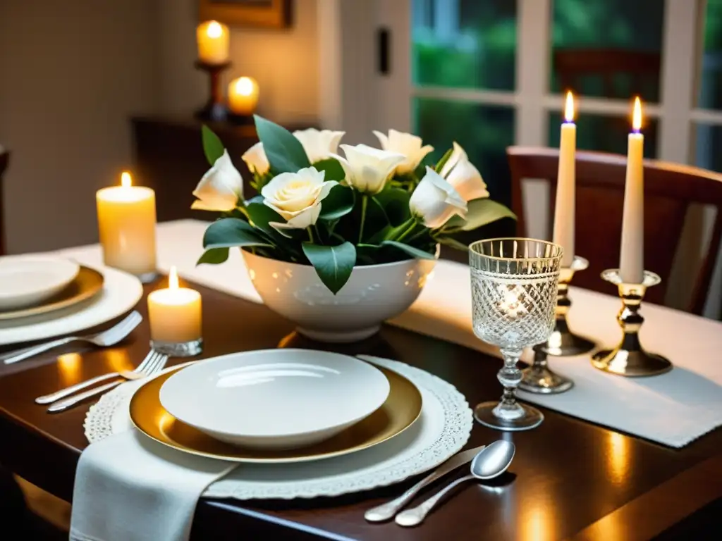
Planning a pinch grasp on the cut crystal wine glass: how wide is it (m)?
approximately 0.08 m
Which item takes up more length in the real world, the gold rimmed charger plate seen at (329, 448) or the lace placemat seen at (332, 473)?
the lace placemat
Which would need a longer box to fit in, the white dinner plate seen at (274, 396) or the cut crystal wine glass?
the white dinner plate
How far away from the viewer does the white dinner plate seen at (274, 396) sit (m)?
approximately 1.58 m
